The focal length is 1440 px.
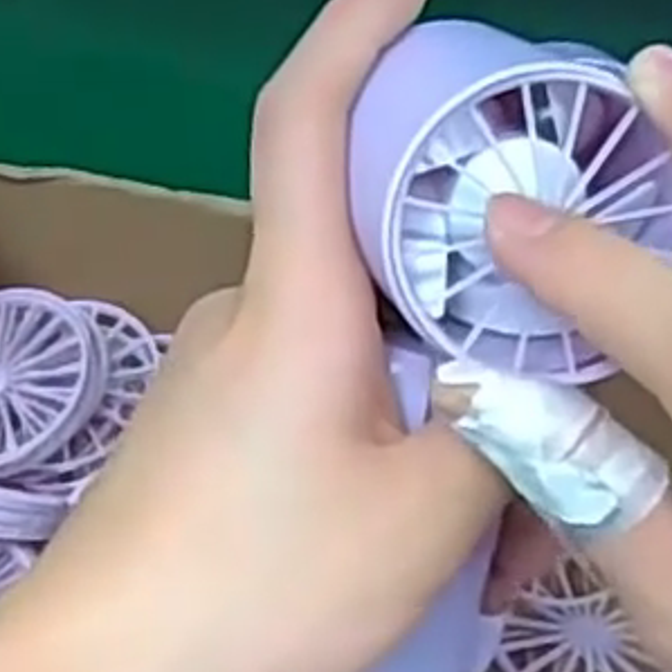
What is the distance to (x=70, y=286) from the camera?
1.264ft

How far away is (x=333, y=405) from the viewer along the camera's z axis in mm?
245

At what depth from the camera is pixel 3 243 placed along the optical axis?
37.8 cm

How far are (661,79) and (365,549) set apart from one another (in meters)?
0.089

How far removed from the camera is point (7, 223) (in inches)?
14.59

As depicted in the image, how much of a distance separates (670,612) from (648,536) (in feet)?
0.039

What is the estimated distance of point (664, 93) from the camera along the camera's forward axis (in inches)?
9.15

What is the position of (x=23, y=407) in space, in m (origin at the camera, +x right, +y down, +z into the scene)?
(-0.080, 0.019, 0.368)

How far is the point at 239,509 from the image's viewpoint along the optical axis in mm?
239

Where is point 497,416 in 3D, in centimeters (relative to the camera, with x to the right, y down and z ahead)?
(2.6, 1.3, 23.6)

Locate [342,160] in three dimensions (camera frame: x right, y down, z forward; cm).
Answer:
(0.1, -3.2, 25.9)

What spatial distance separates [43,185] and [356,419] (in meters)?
0.143

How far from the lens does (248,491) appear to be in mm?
240

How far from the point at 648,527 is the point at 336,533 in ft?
0.161

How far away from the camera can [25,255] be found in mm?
382

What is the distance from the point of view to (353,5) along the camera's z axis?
27.0 cm
